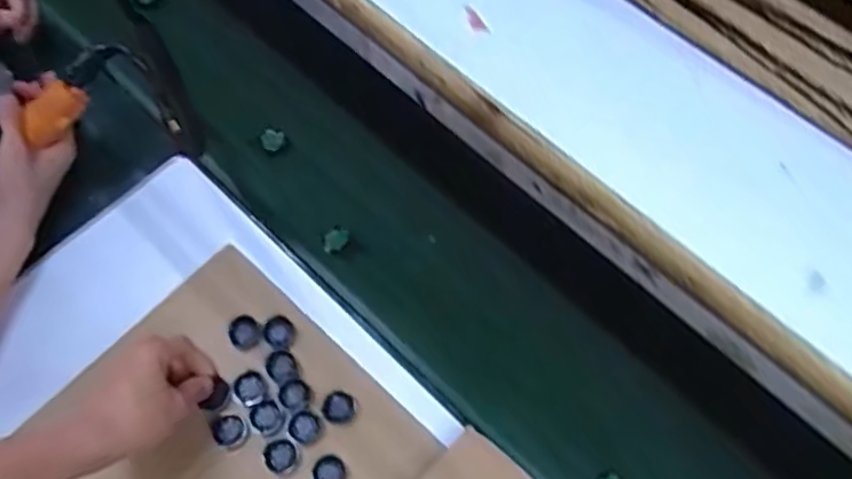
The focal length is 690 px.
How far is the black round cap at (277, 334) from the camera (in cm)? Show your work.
Endpoints: (279, 314), (279, 349)
Real span ≈ 3.4 cm
Apparent span = 349 − 314 = 35 px
Depth = focal length × real span ÷ apparent span = 690 × 3.4 ÷ 35 = 67.0 cm
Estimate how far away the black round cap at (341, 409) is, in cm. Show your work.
Endpoints: (322, 408), (355, 408)
Real span ≈ 3.1 cm
Apparent span = 355 − 322 = 33 px
Depth = focal length × real span ÷ apparent span = 690 × 3.1 ÷ 33 = 64.8 cm
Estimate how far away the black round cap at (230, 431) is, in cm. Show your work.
Endpoints: (211, 430), (247, 431)
Real span ≈ 3.3 cm
Apparent span = √((247 − 211)² + (431 − 430)²) = 36 px
Depth = focal length × real span ÷ apparent span = 690 × 3.3 ÷ 36 = 63.2 cm
